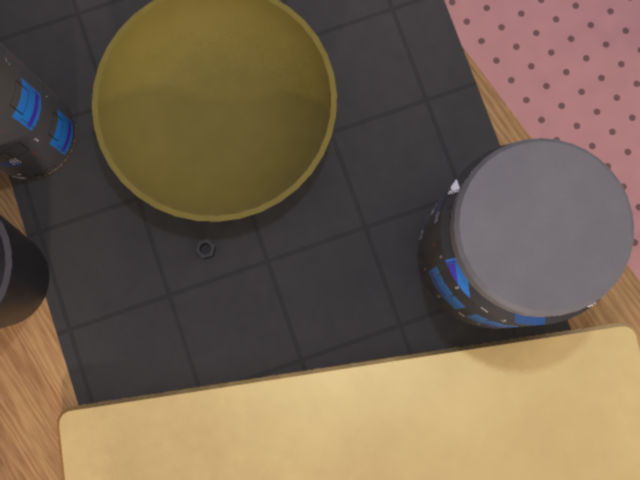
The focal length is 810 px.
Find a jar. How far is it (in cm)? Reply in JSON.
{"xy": [527, 236], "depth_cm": 34.1}
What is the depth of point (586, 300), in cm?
33.8
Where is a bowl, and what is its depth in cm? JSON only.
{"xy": [214, 105], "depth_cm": 46.0}
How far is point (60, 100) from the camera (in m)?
0.44
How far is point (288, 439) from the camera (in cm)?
42.8
